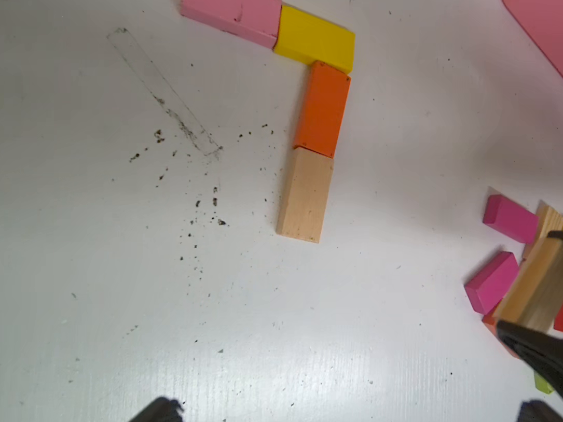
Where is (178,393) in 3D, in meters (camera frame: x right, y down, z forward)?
(-0.063, 0.109, 0.236)

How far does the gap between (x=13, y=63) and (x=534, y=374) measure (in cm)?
48.2

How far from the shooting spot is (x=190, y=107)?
0.793 ft

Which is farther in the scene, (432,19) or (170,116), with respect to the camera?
(432,19)

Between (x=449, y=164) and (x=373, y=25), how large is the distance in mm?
130

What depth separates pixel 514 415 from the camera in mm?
314

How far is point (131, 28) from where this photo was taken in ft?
0.770

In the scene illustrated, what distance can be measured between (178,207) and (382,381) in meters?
0.202

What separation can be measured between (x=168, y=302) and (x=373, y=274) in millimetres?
149

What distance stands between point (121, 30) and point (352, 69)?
148mm

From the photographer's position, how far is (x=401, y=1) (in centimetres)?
28.7

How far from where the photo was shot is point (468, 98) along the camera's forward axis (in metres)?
0.304

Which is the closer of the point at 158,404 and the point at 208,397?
the point at 158,404

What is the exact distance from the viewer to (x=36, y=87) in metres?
0.222

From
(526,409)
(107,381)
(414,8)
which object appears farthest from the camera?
(414,8)

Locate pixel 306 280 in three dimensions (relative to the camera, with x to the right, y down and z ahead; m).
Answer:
(0.021, 0.048, 0.259)

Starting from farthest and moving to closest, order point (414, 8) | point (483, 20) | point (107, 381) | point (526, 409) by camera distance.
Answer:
point (483, 20) > point (414, 8) > point (107, 381) > point (526, 409)

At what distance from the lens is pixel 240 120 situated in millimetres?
250

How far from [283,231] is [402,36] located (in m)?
0.190

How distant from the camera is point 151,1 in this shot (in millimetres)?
238

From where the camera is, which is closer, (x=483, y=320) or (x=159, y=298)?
(x=159, y=298)

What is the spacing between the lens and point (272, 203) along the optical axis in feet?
0.831

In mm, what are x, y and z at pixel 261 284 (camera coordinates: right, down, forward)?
(-11, 48, 250)
